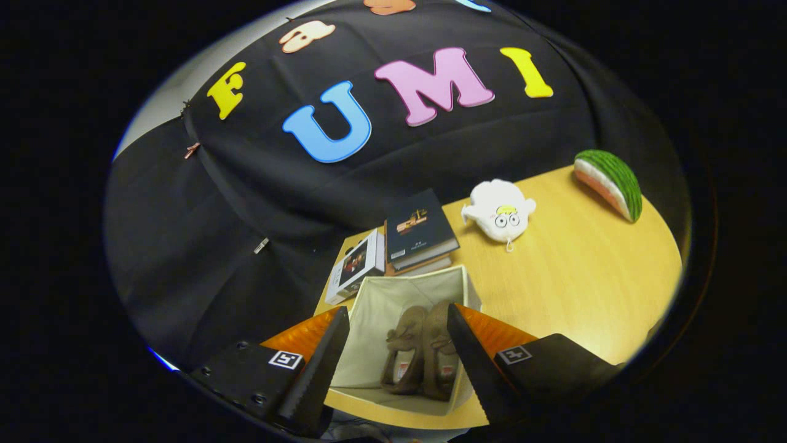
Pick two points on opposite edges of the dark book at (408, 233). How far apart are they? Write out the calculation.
Real span ≈ 16.9 cm
Edges: (386, 243), (446, 217)
Apparent span = √((446 − 386)² + (243 − 217)²) = 65 px
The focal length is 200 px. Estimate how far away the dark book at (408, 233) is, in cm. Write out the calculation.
Depth = focal length × real span / apparent span = 200 × 16.9 / 65 = 52.0 cm
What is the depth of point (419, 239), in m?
0.47
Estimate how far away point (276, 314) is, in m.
0.78
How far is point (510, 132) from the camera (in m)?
0.60
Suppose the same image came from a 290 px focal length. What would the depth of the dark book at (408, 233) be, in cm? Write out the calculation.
Depth = focal length × real span / apparent span = 290 × 16.9 / 65 = 75.4 cm
